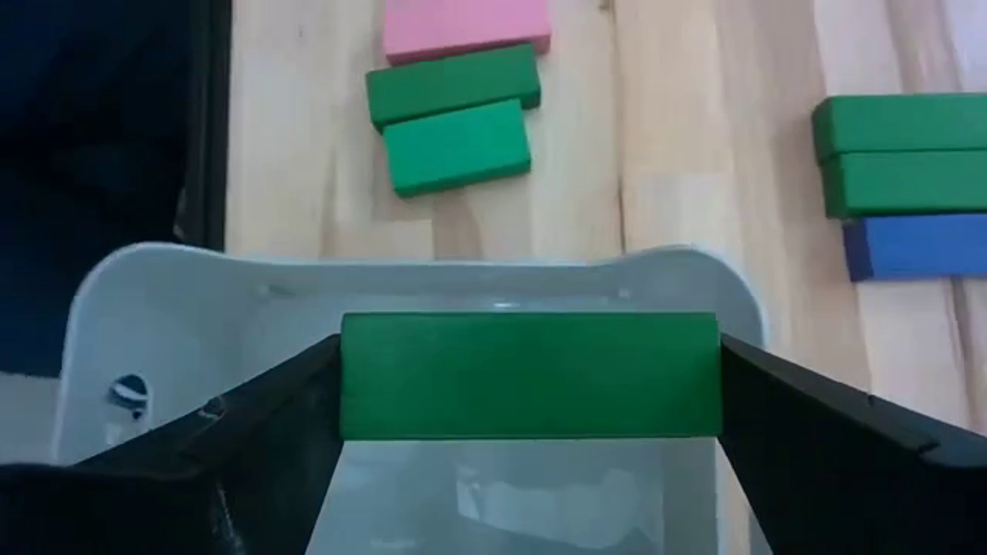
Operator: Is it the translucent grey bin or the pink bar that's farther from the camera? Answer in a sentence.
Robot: Ranking the translucent grey bin and the pink bar by depth, the farther comes out as the pink bar.
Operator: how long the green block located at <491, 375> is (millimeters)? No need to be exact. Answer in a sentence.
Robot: The maximum extent of the green block located at <491, 375> is roughly 72 mm.
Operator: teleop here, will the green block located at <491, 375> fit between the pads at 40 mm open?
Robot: Yes
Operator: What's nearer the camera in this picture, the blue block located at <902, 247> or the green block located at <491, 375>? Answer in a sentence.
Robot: Comparing the blue block located at <902, 247> and the green block located at <491, 375>, the smaller distance from the camera belongs to the green block.
